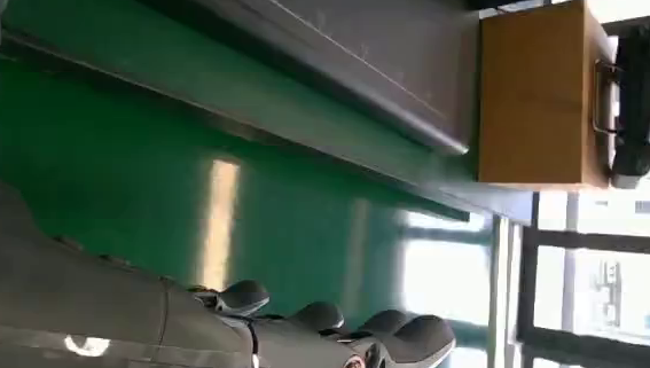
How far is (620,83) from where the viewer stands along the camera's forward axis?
2.008 ft

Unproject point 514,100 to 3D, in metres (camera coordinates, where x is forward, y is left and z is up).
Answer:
(0.595, -0.227, 0.101)

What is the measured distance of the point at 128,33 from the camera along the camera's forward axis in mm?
248

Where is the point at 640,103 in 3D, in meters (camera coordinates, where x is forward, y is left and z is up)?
(0.582, -0.372, 0.095)

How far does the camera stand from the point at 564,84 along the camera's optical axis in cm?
56.9

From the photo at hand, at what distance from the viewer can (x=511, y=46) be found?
1.955 feet

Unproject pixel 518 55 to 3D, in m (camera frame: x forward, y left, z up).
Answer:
(0.592, -0.231, 0.154)

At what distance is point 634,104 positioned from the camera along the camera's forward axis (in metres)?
0.588

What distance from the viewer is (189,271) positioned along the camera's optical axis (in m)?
0.325

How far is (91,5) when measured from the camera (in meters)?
0.232

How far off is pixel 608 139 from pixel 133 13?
618 millimetres

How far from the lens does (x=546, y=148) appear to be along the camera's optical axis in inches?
22.68

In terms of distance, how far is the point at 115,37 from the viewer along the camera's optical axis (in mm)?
242
